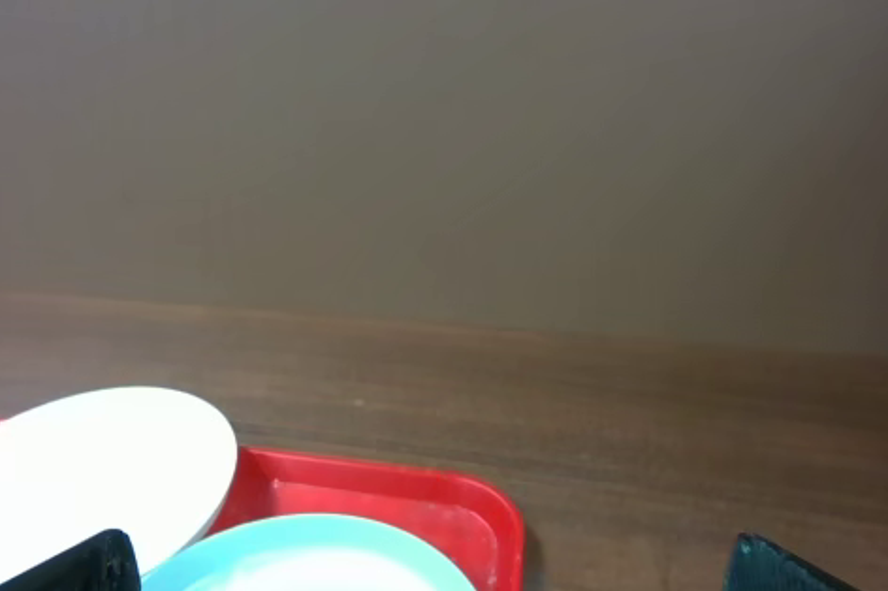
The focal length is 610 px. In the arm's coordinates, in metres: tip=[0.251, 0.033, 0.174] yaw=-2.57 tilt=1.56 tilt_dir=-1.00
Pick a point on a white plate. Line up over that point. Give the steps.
White plate: pixel (108, 460)
Where the gripper would land: below the picture
Error right in the picture ~ -0.218 m
Error up in the picture ~ 0.259 m
Picture right, in the arm's axes = (cos(yaw), sin(yaw)) = (cos(-2.57), sin(-2.57)) = (-0.841, -0.541)
Picture up, in the arm's axes = (-sin(yaw), cos(yaw)) = (0.541, -0.841)
Move = error right * picture right + error up * picture up = -0.218 * (-0.841, -0.541) + 0.259 * (0.541, -0.841) = (0.323, -0.100) m
New position = tip + move = (0.251, 0.033) + (0.323, -0.100) = (0.574, -0.067) m
Distance to move = sqrt(0.323**2 + (-0.100)**2) = 0.338 m
Lined up to begin with (within 0.02 m)? 0.338 >= 0.02, so no
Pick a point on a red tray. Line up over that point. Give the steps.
Red tray: pixel (439, 505)
Where the gripper would land: below the picture
Error right in the picture ~ 0.004 m
Error up in the picture ~ 0.229 m
Picture right, in the arm's axes = (cos(yaw), sin(yaw)) = (cos(-2.57), sin(-2.57)) = (-0.841, -0.541)
Picture up, in the arm's axes = (-sin(yaw), cos(yaw)) = (0.541, -0.841)
Move = error right * picture right + error up * picture up = 0.004 * (-0.841, -0.541) + 0.229 * (0.541, -0.841) = (0.121, -0.195) m
New position = tip + move = (0.251, 0.033) + (0.121, -0.195) = (0.372, -0.162) m
Distance to move = sqrt(0.121**2 + (-0.195)**2) = 0.229 m
Lined up to begin with (within 0.02 m)? 0.229 >= 0.02, so no
